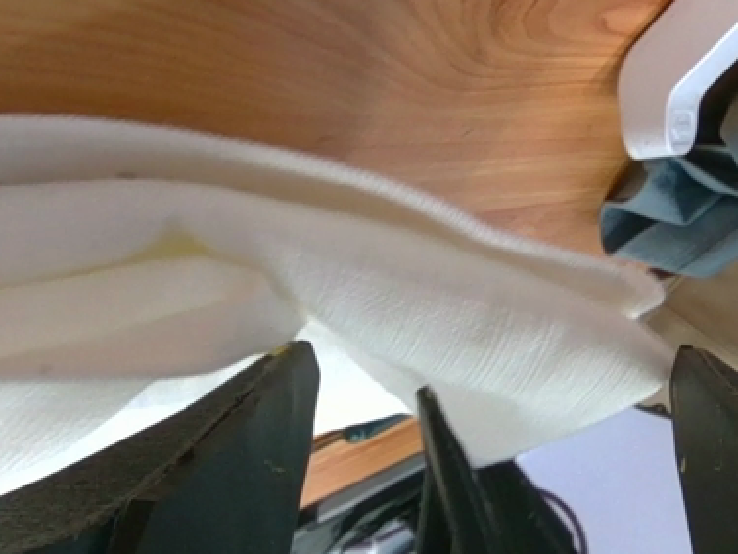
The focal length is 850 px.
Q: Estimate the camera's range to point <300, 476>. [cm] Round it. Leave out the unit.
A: 14
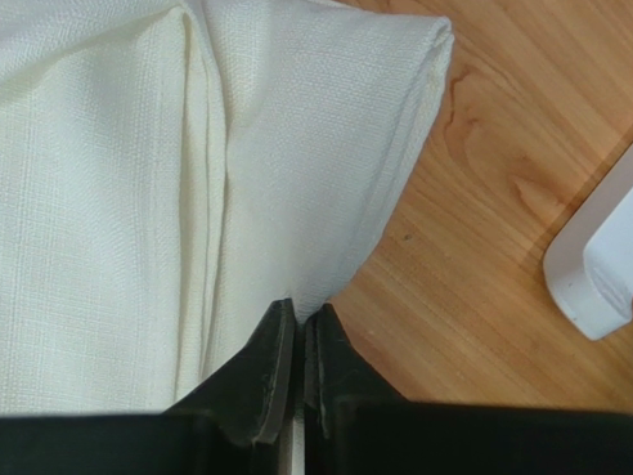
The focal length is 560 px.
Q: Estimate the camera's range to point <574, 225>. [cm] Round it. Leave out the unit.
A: 21
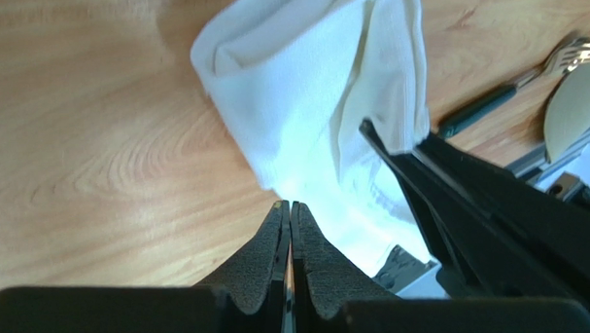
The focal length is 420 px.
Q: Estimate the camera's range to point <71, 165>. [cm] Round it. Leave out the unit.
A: 14
